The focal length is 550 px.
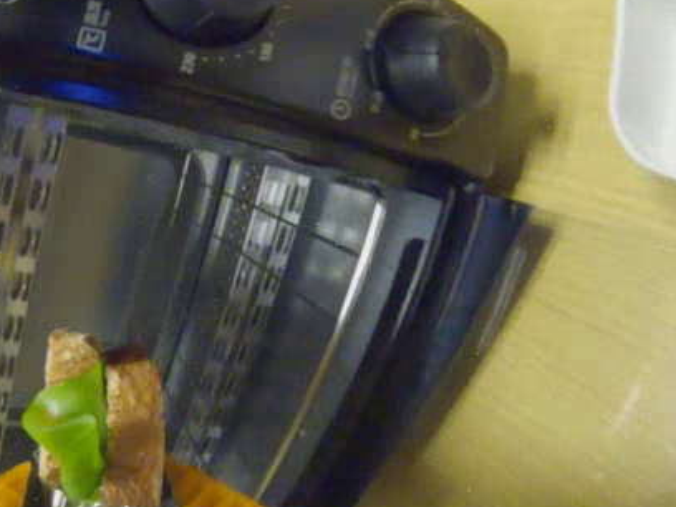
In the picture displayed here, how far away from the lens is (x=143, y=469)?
0.361 ft

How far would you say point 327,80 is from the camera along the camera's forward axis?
13.9 cm

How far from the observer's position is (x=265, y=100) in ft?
0.433

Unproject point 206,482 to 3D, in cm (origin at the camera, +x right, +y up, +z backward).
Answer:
(-2.8, -6.6, -12.3)

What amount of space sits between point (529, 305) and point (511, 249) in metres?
0.026

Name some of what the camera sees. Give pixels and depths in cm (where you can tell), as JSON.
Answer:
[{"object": "open electric oven", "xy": [168, 207]}, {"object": "sandwich", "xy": [103, 473], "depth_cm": 10.5}]

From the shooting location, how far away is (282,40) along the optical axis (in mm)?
128

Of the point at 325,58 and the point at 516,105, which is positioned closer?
the point at 325,58

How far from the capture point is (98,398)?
4.36 inches

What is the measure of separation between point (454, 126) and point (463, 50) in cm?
3.7

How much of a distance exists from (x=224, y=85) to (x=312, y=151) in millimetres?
37

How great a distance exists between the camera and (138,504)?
105mm

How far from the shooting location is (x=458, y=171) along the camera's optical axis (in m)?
0.180

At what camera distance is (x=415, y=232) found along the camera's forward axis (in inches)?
7.29

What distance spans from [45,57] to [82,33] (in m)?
0.011

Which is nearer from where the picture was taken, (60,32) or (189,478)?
(60,32)

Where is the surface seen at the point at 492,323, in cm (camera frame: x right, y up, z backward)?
(5.7, -2.6, -18.4)

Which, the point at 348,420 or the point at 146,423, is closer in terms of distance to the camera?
the point at 146,423
